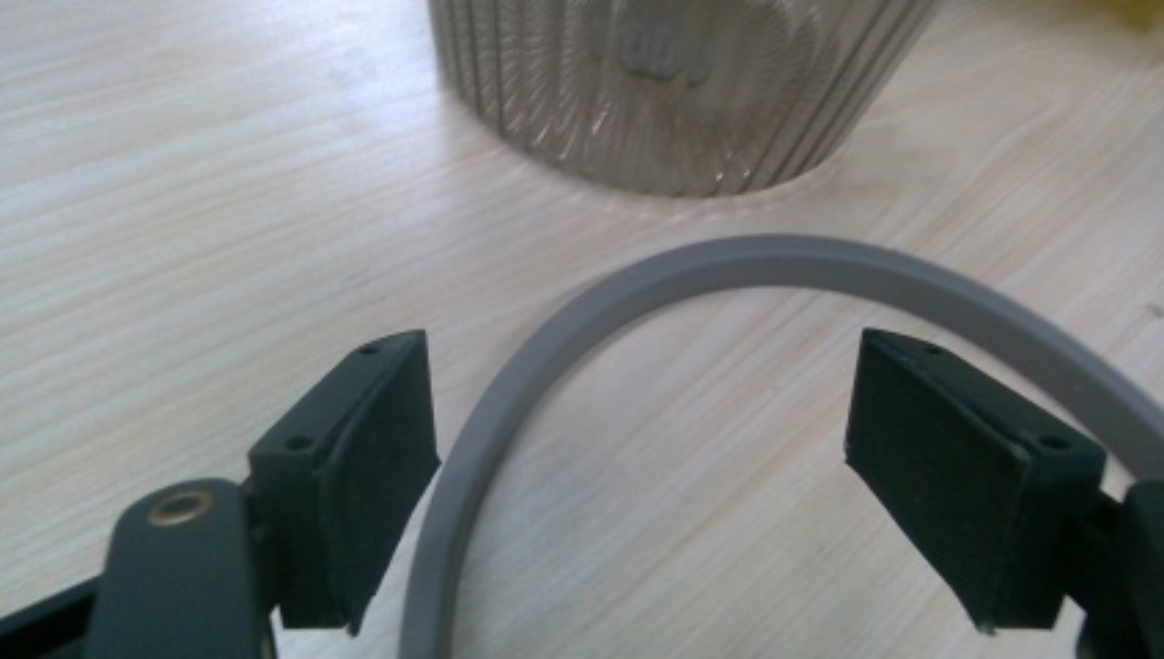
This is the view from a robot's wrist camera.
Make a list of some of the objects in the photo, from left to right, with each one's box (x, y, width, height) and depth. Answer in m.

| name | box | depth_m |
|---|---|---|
| gray rubber ring | [401, 236, 763, 423] | 0.168 |
| ribbed translucent plastic cup | [431, 0, 505, 195] | 0.164 |

